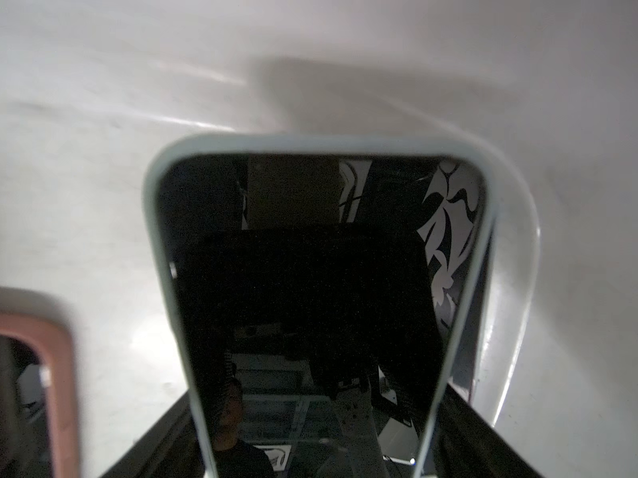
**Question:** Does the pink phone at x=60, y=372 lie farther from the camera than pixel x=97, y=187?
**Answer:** Yes.

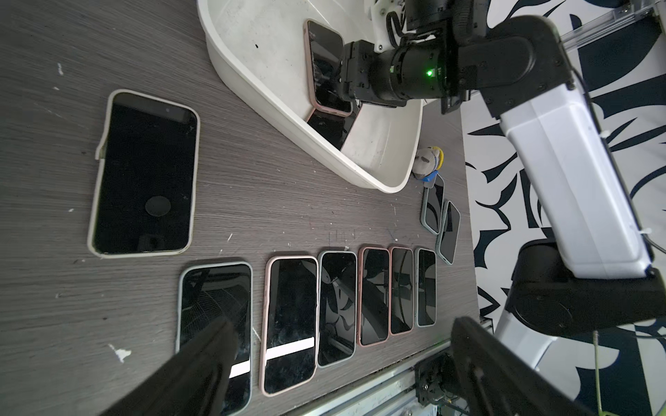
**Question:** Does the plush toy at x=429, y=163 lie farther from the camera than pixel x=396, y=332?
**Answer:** Yes.

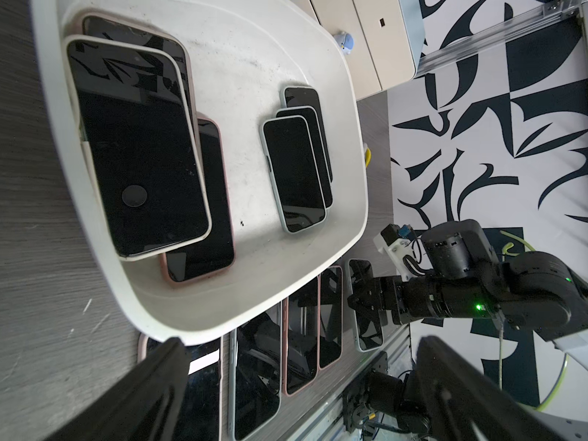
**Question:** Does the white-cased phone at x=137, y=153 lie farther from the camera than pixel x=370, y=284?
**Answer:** No.

